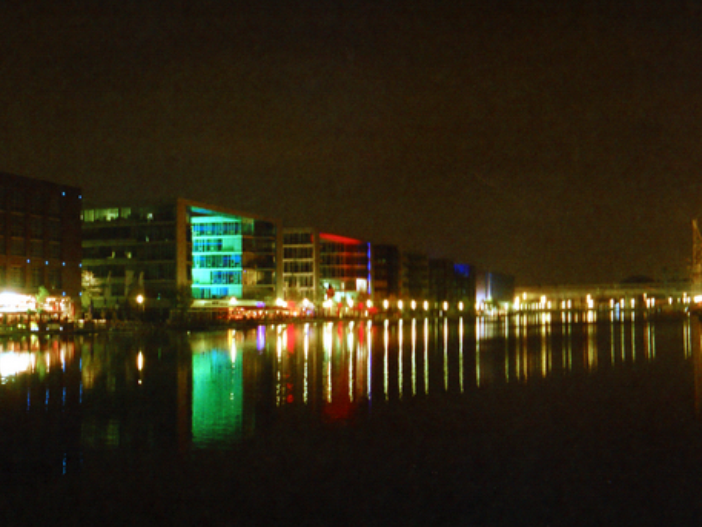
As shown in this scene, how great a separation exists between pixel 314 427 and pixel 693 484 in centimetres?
818

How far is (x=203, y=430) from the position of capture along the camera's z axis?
61.4 feet

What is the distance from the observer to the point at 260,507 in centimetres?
1173

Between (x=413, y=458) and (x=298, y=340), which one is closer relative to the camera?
(x=413, y=458)

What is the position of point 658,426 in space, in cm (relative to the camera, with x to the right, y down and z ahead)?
(570, 303, 1871)

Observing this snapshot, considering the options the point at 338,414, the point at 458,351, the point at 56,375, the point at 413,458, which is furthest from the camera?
the point at 458,351

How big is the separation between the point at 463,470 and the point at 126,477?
4.36 m

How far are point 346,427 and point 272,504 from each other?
23.9ft

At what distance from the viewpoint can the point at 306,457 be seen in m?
15.4

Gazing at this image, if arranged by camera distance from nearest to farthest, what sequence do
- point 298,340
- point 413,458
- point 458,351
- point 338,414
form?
point 413,458
point 338,414
point 458,351
point 298,340

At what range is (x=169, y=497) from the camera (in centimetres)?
1251

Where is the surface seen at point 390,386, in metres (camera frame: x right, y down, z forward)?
(1.16, 3.38, 28.71)

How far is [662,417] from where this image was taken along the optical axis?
20271mm

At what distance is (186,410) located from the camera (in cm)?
2222

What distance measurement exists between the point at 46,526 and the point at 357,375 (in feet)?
72.9

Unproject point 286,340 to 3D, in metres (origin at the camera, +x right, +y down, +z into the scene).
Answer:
(-3.89, 4.90, 67.46)

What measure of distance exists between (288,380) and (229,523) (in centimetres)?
2000

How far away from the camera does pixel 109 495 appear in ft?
41.6

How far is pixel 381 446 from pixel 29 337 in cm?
6064

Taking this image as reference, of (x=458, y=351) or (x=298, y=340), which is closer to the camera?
(x=458, y=351)

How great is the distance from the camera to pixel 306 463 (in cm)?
1485

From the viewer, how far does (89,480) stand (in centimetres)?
1376
